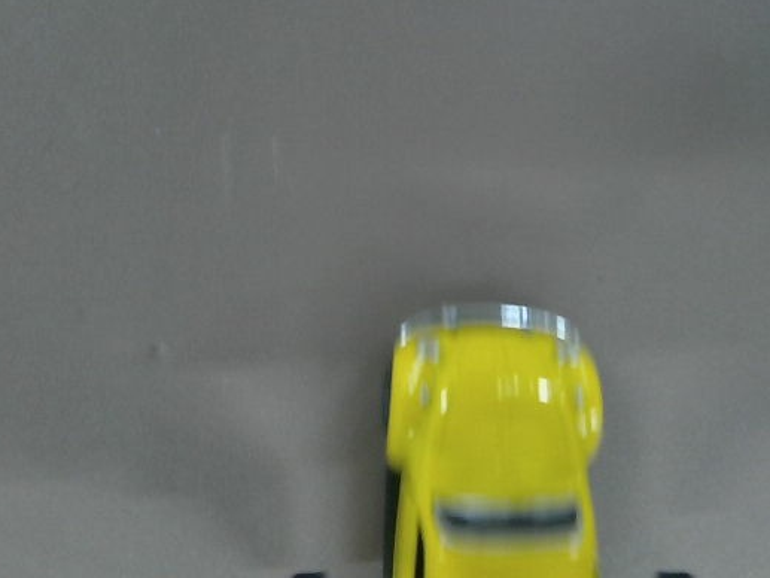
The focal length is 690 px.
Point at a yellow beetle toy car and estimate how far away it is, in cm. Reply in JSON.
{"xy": [517, 517], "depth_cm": 14.0}
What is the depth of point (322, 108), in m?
0.185
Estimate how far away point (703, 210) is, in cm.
19.5
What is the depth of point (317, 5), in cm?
18.7
